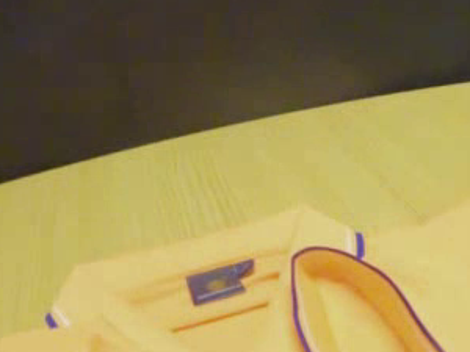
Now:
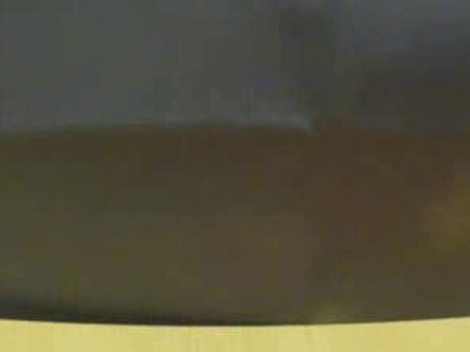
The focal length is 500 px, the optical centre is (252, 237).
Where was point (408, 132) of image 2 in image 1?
out of view
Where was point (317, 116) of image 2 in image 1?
out of view
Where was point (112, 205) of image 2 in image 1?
out of view
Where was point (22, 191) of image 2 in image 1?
out of view
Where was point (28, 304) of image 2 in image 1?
out of view
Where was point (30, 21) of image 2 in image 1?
out of view
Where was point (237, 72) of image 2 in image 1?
out of view
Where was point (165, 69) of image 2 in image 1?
out of view
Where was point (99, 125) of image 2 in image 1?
out of view
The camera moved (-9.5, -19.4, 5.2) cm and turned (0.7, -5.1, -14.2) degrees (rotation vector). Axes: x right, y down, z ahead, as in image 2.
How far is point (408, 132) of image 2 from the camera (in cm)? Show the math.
Same point in image 1: out of view, so can't triangulate
Depth ≈ 32.5 cm
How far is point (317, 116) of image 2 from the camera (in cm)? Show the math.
Same point in image 1: out of view, so can't triangulate
Depth ≈ 32.0 cm
